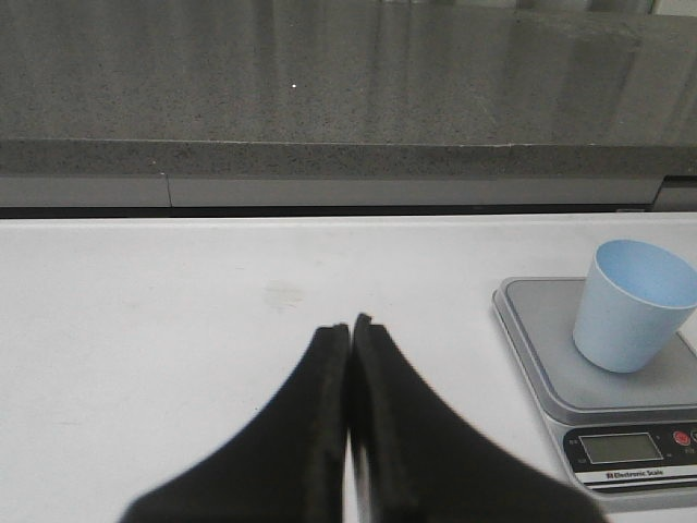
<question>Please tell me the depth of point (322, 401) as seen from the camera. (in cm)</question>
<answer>8.6 cm from the camera.</answer>
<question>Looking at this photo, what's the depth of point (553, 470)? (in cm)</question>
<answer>Depth: 38.2 cm.</answer>
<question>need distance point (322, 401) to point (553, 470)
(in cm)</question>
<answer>Straight line: 35.9 cm.</answer>
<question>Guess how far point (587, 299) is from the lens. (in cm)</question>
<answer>Estimated at 40.4 cm.</answer>
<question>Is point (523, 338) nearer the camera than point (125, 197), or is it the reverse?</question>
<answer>Closer: point (523, 338)</answer>
